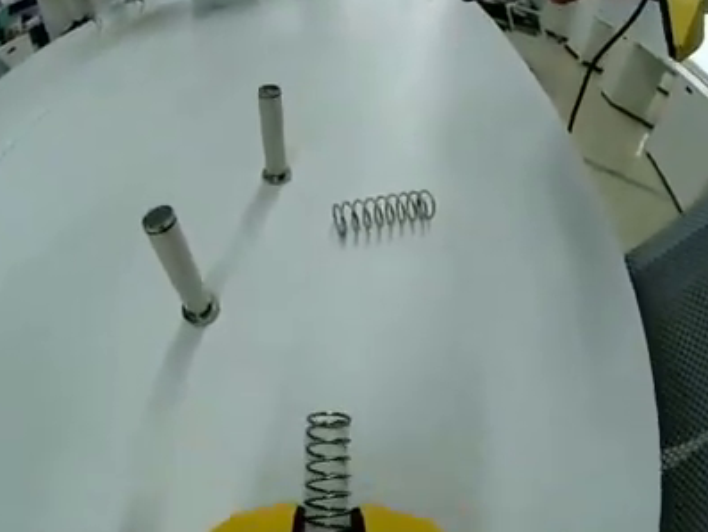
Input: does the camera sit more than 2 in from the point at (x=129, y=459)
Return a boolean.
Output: True
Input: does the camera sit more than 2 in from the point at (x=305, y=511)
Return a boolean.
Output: True
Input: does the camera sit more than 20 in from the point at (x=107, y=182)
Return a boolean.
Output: False
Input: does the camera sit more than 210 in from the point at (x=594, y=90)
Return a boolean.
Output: False
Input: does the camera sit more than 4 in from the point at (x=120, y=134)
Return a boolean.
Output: True
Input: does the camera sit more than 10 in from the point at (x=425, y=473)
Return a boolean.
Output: False
